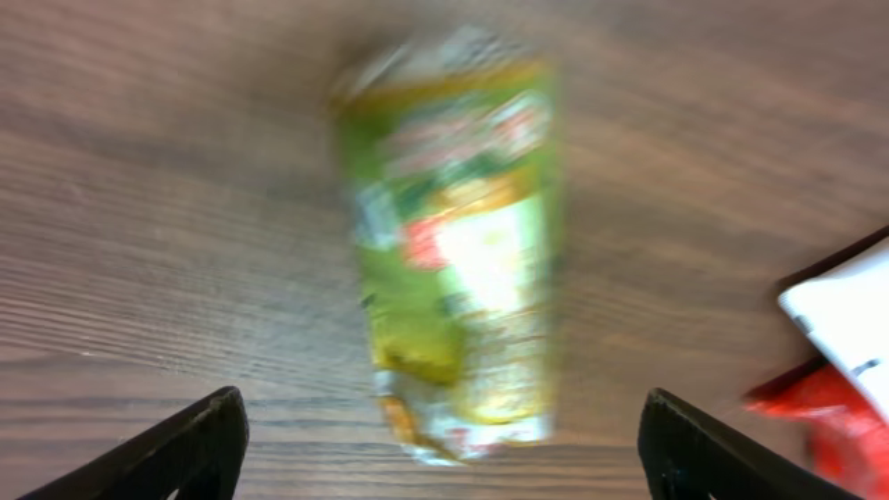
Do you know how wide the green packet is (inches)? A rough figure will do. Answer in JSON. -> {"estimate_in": 3}
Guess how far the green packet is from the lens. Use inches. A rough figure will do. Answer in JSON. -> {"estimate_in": 6}
